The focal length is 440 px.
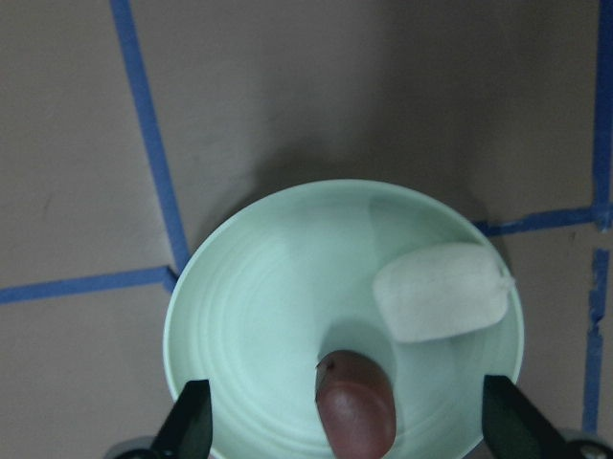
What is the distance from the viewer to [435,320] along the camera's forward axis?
218mm

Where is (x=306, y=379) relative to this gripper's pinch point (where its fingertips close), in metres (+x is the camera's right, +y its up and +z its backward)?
(-0.014, -0.035, -0.117)

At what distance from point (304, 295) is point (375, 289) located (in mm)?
49

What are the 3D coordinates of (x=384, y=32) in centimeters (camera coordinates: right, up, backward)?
(3.8, 10.0, -22.2)

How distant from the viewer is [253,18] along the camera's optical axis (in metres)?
0.222

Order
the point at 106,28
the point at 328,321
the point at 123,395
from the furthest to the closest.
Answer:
the point at 123,395 → the point at 328,321 → the point at 106,28

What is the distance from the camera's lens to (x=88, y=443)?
299mm

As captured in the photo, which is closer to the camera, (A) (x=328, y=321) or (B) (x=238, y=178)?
(B) (x=238, y=178)

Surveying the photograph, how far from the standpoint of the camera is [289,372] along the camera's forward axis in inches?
10.86

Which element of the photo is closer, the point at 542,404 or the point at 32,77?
the point at 32,77

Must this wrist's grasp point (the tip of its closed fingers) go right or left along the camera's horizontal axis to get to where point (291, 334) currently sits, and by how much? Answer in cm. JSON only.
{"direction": "left", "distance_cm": 2.3}

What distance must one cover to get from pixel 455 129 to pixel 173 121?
14.9cm

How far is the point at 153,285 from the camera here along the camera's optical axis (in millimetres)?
265

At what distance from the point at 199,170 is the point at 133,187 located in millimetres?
39

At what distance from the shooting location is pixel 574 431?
29.1cm

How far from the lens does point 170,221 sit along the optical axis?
25.3cm

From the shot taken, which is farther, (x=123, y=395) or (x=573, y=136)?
(x=123, y=395)

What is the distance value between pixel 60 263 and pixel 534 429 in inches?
10.01

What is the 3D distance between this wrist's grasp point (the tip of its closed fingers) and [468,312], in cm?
8.6

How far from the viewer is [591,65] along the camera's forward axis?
225 millimetres

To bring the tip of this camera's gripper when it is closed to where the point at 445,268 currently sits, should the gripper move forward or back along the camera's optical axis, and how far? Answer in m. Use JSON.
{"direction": "forward", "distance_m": 0.055}

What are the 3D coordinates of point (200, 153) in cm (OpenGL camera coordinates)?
(-5.9, 4.2, -24.1)

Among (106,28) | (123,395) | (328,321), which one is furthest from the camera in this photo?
(123,395)

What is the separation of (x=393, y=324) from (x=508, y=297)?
65mm

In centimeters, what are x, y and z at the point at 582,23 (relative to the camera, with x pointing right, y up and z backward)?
(13.6, 10.3, -21.9)

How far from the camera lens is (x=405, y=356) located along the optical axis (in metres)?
0.271

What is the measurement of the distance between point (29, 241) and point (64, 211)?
30mm
